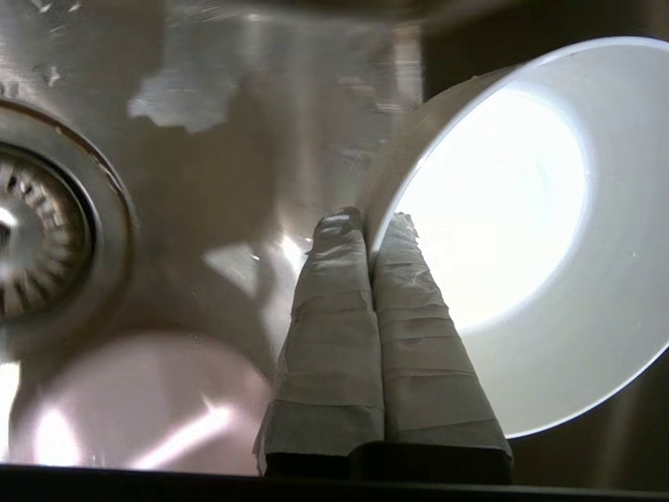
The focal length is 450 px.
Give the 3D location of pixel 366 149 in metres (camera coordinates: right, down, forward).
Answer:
(0.021, -0.069, 0.308)

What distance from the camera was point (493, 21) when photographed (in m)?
0.245

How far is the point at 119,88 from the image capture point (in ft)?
0.734

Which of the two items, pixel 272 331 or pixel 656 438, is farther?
pixel 272 331

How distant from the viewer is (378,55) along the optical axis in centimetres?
29.5

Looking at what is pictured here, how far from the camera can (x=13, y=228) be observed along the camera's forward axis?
20.6cm

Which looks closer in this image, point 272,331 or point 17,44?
point 17,44

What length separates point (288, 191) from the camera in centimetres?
28.4

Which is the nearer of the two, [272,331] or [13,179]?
[13,179]

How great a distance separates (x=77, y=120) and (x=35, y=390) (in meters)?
0.136

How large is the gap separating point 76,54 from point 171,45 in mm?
46

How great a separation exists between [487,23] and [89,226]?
236 mm

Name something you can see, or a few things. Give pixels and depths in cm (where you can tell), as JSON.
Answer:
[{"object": "whitish-mint bowl", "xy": [568, 231]}, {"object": "pale pink bowl", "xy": [143, 397], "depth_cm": 24.5}]

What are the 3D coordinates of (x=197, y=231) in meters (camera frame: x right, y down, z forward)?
(-0.079, -0.011, 0.255)

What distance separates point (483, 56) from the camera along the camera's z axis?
250 mm

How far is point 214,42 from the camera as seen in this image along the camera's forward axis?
24.5 cm

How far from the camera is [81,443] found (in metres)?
0.229
